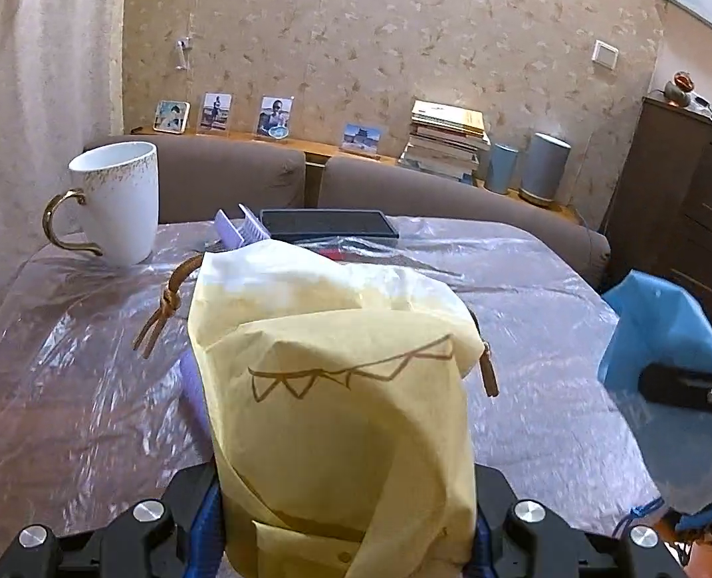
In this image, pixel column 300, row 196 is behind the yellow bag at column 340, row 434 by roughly one thousand two hundred fifty-three millimetres.
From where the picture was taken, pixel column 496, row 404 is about two hundred ninety-five millimetres away.
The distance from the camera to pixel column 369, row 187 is one thousand two hundred seventeen millimetres.
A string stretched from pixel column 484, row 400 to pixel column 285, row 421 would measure two hundred fifty millimetres.
